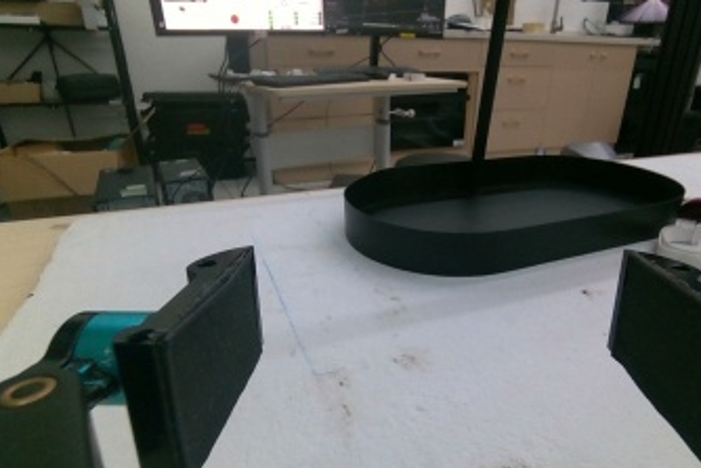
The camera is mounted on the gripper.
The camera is 5.5 in above the table.
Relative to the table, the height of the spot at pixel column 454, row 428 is 0.0 in.
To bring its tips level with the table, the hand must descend 3.3 in.
